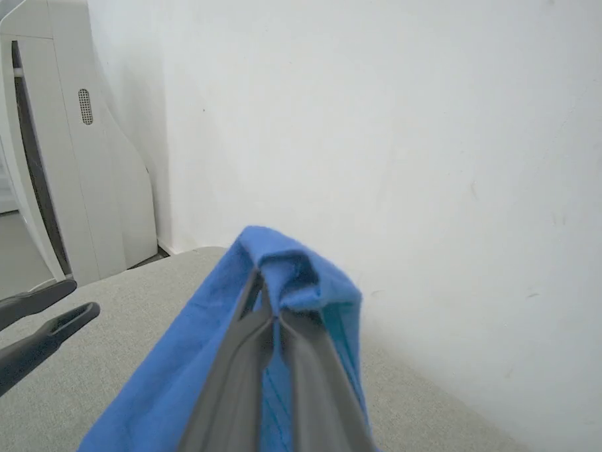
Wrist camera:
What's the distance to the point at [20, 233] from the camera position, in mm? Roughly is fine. 1187 mm
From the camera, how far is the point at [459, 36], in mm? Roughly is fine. 412 mm
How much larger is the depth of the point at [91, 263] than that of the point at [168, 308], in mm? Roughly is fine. 507 mm
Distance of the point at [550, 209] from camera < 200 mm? no
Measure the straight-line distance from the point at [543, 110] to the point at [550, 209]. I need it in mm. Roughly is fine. 114 mm
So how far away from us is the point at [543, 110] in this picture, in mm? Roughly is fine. 377 mm
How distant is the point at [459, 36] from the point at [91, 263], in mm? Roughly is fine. 1058 mm
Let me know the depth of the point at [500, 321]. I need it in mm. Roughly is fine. 470 mm
